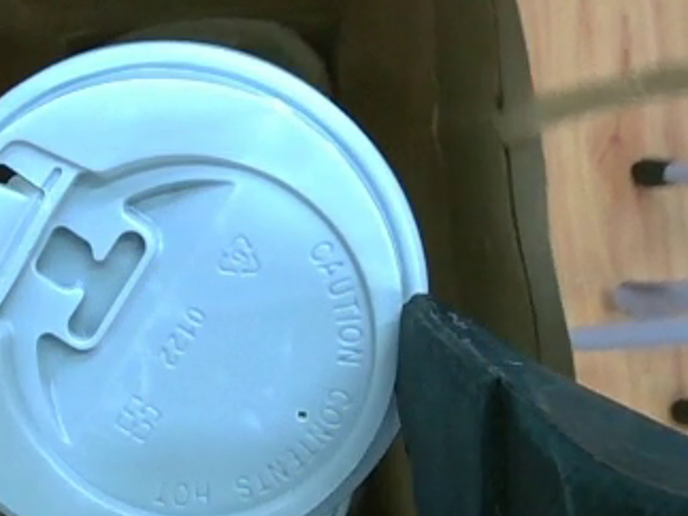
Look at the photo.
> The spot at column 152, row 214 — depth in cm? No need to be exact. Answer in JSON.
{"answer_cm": 14}
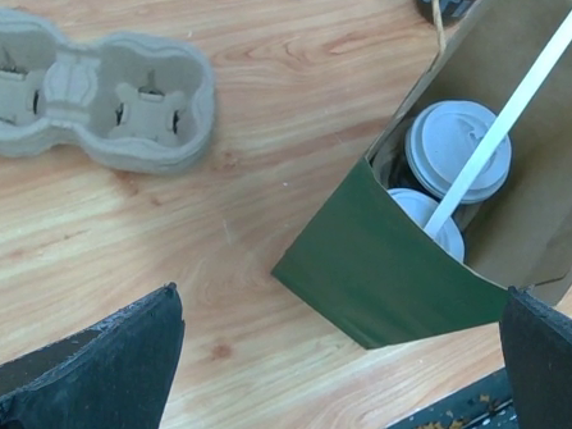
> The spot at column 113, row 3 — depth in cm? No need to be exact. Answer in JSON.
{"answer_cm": 55}
